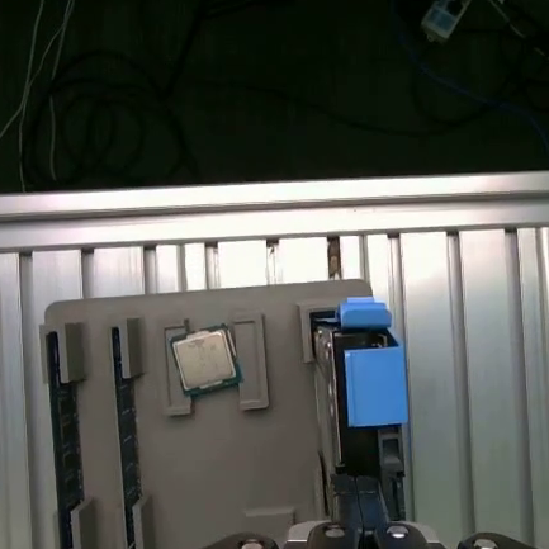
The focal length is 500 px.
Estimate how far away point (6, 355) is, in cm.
31.7
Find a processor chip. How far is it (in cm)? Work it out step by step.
Position in the image: (204, 354)
Endpoints: (198, 331), (213, 390)
Apparent size = sqrt((213 - 198)^2 + (390 - 331)^2) = 61 px
Physical size ≈ 3.7 cm
Depth = focal length * physical size / apparent size = 500 * 3.7 / 61 = 30.3 cm
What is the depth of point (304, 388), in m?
0.317
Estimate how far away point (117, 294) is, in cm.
32.1
